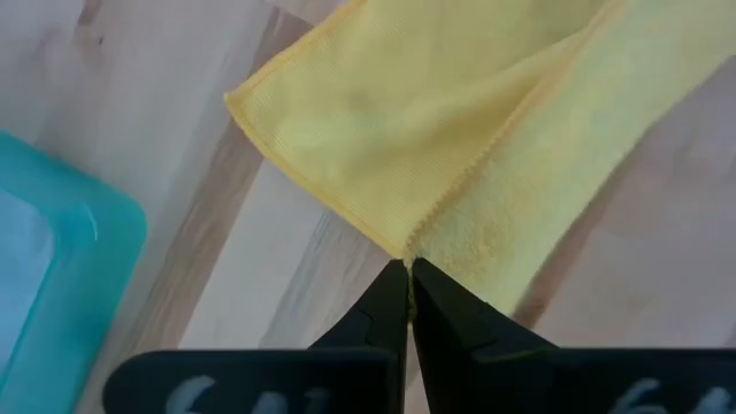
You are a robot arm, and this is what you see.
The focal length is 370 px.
Which is nearer in depth, the spot at pixel (79, 83) or the spot at pixel (677, 152)? The spot at pixel (677, 152).
Which is nearer in depth, the spot at pixel (651, 300) or the spot at pixel (169, 331)? The spot at pixel (651, 300).
Give me the depth of the spot at pixel (393, 158). Roughly is fine. Write numbers in words. Nineteen centimetres.
Checking: how far is the spot at pixel (229, 237) from my camera right now? Roughly is fine. Write numbers in words. Twenty-one centimetres.
Camera-to-spot at pixel (114, 165) range? Roughly is fine. Write numbers in words. Twenty-one centimetres.
